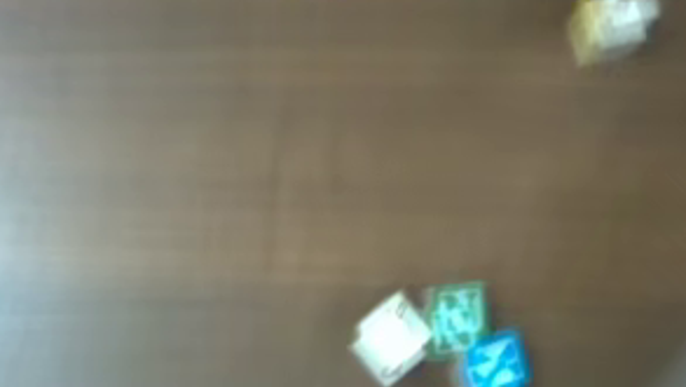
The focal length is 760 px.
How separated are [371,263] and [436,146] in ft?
0.264

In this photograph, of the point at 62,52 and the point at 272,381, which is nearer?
the point at 272,381

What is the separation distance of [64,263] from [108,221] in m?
0.034

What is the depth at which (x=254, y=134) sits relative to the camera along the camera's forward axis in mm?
448

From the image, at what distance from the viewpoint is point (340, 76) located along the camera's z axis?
1.509 ft

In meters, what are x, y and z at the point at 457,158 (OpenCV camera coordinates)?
(0.068, -0.020, 0.456)

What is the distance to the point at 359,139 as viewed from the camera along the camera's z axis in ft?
1.487

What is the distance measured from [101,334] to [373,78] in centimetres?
21.5

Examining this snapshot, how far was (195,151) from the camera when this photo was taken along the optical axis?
0.443m

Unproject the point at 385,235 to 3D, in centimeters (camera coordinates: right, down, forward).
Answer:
(2.4, 2.5, 44.3)

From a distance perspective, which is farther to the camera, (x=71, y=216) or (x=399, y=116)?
(x=399, y=116)

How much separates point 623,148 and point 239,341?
0.258m

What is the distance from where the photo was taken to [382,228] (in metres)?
0.444

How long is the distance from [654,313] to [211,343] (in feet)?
0.860

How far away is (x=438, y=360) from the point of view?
0.431m

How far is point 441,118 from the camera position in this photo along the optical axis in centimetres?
46.0

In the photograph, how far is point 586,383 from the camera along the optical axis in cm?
43.6

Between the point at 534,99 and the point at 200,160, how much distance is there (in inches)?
8.02

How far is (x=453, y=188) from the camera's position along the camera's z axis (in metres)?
0.452

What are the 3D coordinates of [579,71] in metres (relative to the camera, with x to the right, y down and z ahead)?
(0.145, -0.074, 0.475)

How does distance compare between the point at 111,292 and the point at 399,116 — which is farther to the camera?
the point at 399,116
